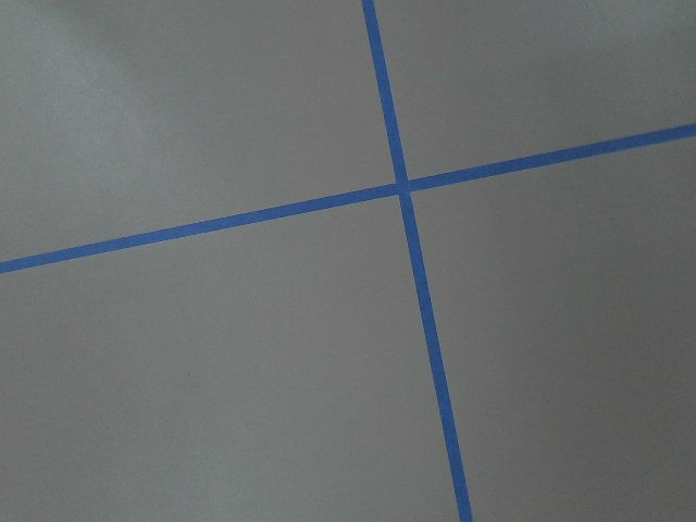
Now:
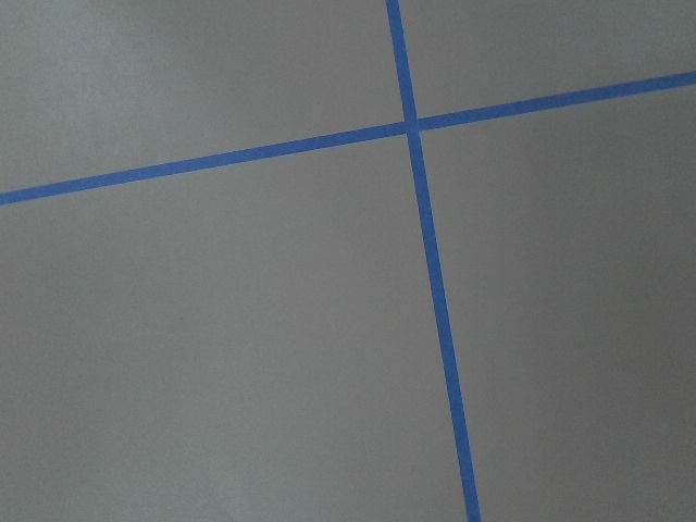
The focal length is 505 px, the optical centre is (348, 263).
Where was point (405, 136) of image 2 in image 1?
[396, 196]
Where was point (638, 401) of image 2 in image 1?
[631, 448]
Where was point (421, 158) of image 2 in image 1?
[413, 217]
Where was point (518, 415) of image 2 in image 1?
[515, 464]
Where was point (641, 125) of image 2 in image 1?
[621, 181]
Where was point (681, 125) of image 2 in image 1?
[660, 180]
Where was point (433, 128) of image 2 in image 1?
[423, 189]
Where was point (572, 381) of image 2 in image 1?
[566, 429]
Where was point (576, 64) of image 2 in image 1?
[558, 125]
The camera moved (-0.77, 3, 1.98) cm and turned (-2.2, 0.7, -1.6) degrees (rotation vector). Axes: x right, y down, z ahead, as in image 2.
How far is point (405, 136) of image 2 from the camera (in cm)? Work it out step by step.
In image 1: (396, 196)
Lens distortion: small
Without the rotation = (396, 196) rotated by (2.2, -0.7, 1.6) degrees = (392, 178)
Disparity in y = 178 − 136 = 42 px
Pixels from centre = 178 − 263 = -85 px
Depth = (focal length × move down − pixels from centre × move ahead) / disparity = (505 × 3 − (-85) × 1.98) / 42 = (1515 − (-168.3)) / 42 = 1683.3 / 42 = 40.1 cm
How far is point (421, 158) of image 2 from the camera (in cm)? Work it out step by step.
In image 1: (413, 217)
Lens distortion: small
Without the rotation = (413, 217) rotated by (2.2, -0.7, 1.6) degrees = (409, 199)
Disparity in y = 199 − 158 = 41 px
Pixels from centre = 199 − 263 = -64 px
Depth = (focal length × move down − pixels from centre × move ahead) / disparity = (505 × 3 − (-64) × 1.98) / 41 = (1515 − (-126.72)) / 41 = 1641.72 / 41 = 40.0 cm
